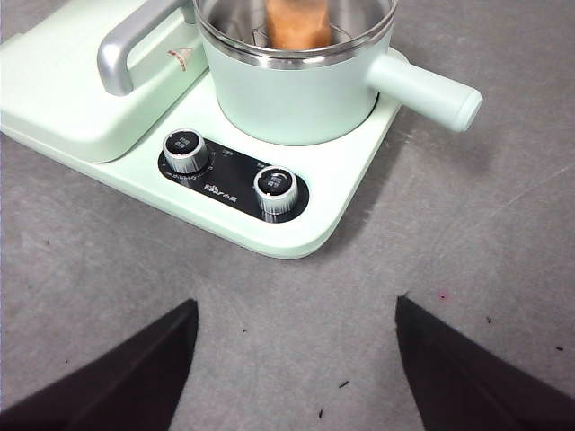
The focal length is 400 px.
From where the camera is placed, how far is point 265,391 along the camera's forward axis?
29.7cm

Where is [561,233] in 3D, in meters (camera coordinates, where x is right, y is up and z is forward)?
(0.236, -0.018, 0.361)

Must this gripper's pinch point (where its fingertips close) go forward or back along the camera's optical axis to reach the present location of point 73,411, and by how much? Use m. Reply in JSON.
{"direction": "back", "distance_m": 0.054}

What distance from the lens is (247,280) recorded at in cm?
34.4

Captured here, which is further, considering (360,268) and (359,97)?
(360,268)

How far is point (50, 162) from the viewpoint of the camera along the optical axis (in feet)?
1.378

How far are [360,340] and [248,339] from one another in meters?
0.088

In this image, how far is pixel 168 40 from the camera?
1.205ft

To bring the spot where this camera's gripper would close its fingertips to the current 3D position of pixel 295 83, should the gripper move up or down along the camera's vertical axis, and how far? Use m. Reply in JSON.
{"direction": "up", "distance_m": 0.124}

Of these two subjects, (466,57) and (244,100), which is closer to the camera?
(244,100)

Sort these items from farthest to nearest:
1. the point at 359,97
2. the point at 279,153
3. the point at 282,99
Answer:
the point at 279,153 → the point at 359,97 → the point at 282,99

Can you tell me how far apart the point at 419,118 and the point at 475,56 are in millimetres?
132

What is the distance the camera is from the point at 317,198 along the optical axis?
32.1 centimetres

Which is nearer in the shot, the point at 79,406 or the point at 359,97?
the point at 79,406

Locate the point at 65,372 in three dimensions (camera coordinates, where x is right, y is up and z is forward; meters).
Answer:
(-0.174, -0.120, 0.309)

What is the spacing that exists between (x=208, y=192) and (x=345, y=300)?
0.465ft

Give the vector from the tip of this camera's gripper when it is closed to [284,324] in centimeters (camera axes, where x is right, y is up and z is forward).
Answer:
(-0.9, -5.9, 20.0)

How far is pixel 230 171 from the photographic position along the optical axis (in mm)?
335

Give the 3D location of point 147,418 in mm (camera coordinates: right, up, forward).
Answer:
(-33, -46, 91)

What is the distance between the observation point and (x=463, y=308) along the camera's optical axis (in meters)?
0.327

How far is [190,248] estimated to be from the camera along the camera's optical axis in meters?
0.362

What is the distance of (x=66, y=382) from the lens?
0.256 ft

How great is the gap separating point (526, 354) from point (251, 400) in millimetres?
209

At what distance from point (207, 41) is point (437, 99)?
17.4 centimetres

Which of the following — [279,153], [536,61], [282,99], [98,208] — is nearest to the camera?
[282,99]

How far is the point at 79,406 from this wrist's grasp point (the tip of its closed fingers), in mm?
65

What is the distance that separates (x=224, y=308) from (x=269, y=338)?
46 millimetres
